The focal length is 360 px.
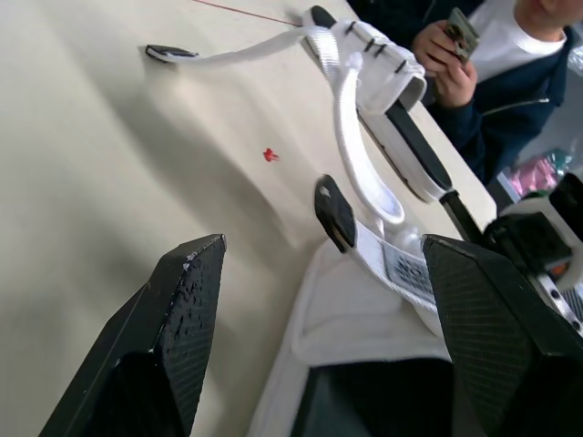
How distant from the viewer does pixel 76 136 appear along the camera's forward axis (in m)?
0.147

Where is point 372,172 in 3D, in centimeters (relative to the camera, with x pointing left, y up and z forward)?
(-3.6, 2.1, 16.3)

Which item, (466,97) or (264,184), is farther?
(466,97)

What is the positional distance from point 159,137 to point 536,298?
0.168 metres

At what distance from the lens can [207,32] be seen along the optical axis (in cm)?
26.2

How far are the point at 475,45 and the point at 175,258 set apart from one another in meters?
0.788

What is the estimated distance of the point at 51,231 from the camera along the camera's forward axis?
0.121m

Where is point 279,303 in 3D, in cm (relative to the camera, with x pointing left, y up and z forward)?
(0.6, -4.1, 17.4)

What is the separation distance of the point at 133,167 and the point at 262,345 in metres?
0.096

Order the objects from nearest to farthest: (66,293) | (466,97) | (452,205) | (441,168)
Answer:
1. (66,293)
2. (452,205)
3. (441,168)
4. (466,97)

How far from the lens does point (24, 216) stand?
0.118m

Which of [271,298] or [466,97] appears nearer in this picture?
[271,298]

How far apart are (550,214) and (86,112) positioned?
0.884ft

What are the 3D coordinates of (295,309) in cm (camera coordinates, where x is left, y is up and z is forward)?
(-0.1, -4.3, 17.0)

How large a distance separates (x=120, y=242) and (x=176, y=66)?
130 mm

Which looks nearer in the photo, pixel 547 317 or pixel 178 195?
pixel 547 317

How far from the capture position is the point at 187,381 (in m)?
0.069

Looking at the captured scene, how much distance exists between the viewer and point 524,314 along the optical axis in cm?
6.2

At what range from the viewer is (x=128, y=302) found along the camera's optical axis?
0.217 ft

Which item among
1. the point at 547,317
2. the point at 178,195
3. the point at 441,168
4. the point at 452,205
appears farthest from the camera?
the point at 441,168

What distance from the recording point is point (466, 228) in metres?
0.272

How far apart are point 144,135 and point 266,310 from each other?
0.102 metres

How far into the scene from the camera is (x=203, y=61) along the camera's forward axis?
0.216 m
